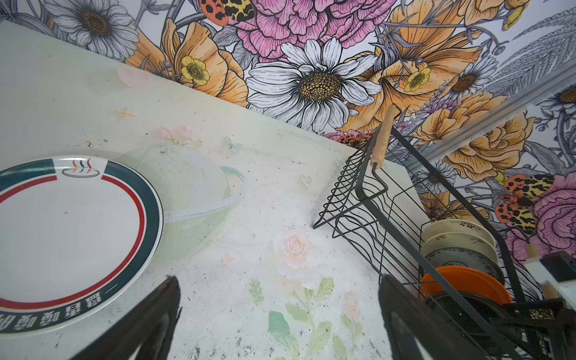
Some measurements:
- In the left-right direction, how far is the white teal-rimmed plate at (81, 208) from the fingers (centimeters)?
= 24.0 to the left
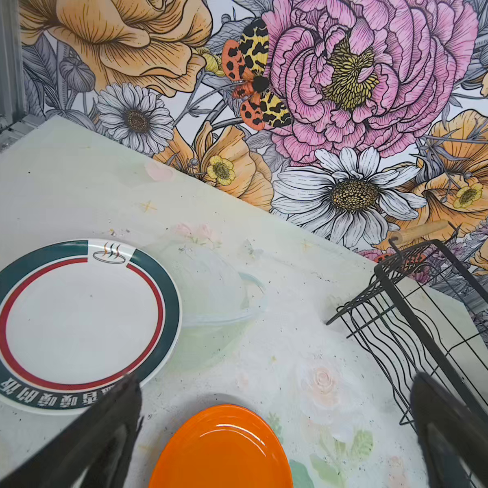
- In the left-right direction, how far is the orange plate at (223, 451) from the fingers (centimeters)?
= 5.6 to the left
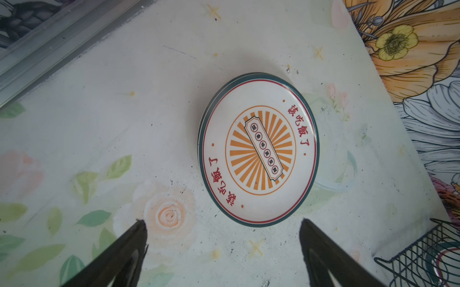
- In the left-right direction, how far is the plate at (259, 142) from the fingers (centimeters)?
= 5.0 to the right
